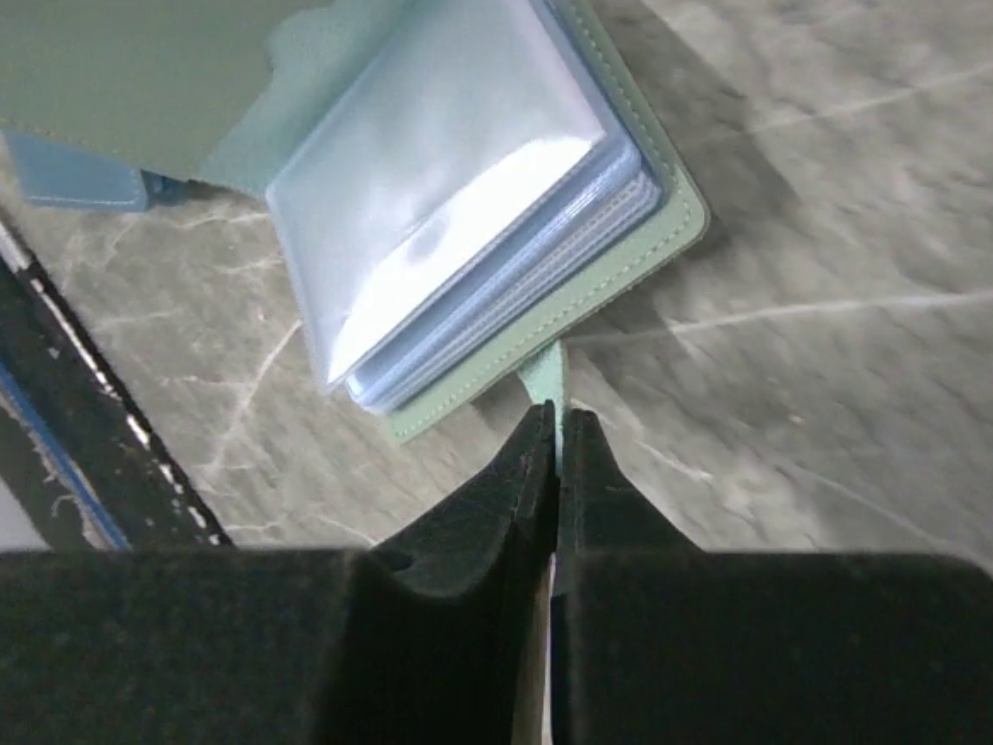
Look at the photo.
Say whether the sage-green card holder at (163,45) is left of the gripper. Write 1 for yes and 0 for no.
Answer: 1
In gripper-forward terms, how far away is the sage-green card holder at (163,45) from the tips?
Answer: 57 mm
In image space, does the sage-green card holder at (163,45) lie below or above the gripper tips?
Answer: above
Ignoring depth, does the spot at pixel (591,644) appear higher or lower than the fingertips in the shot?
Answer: lower
